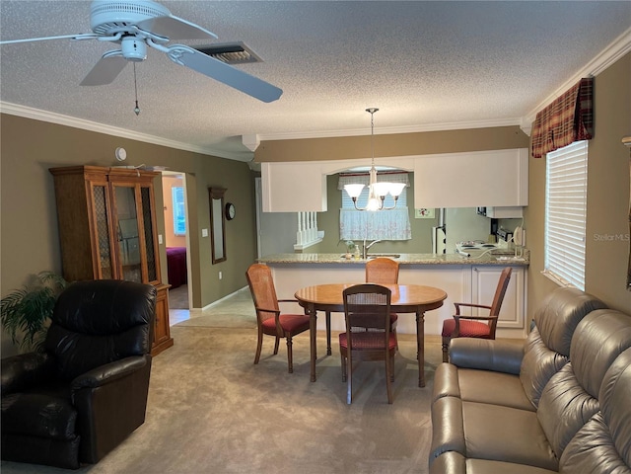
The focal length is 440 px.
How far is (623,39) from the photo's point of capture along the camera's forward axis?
2.32 metres

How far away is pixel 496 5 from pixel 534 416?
2.02 m

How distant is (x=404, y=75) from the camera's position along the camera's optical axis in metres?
2.91

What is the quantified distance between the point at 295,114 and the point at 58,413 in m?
2.97

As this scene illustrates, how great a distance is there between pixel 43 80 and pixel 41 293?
5.22ft

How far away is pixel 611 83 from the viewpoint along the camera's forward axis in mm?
2566

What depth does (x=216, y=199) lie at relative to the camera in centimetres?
662

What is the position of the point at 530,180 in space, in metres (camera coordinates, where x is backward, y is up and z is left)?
(-4.64, 0.60, -2.28)

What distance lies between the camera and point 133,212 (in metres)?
4.42

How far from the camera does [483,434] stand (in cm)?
209

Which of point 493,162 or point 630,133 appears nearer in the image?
point 630,133

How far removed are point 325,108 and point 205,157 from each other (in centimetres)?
302

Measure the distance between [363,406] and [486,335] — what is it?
1206mm

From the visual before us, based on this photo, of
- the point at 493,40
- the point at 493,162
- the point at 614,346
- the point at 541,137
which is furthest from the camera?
the point at 493,162

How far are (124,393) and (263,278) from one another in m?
1.74

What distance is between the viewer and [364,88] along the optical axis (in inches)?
126

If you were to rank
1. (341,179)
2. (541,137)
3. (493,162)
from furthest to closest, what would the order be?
(341,179)
(493,162)
(541,137)

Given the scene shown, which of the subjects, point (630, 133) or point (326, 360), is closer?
point (630, 133)

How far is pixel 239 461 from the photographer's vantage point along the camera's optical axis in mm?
2660

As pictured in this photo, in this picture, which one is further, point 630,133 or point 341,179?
point 341,179

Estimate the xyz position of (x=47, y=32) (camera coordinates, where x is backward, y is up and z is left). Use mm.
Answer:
(-2051, 956, 1250)

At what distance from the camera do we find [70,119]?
400 cm

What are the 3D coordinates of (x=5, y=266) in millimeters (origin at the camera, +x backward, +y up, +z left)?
(-3428, -227, 2421)
